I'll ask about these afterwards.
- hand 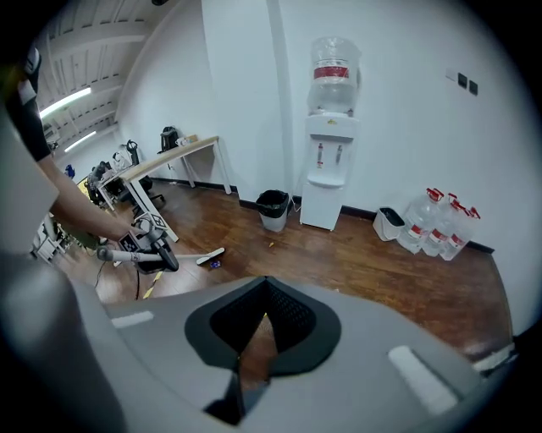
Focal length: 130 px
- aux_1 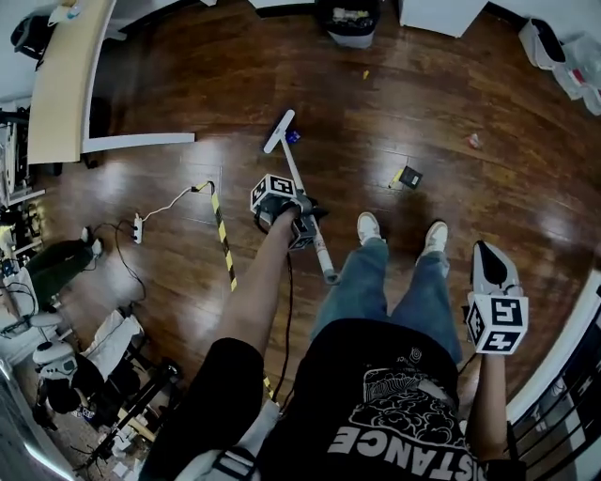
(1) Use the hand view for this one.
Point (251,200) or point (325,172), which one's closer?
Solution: point (325,172)
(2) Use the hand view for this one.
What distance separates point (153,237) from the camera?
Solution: about 285 mm
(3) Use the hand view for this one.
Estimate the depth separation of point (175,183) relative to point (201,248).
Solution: about 1322 mm
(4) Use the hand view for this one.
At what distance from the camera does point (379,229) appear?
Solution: about 888 mm
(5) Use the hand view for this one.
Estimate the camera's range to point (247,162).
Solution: about 1029 mm
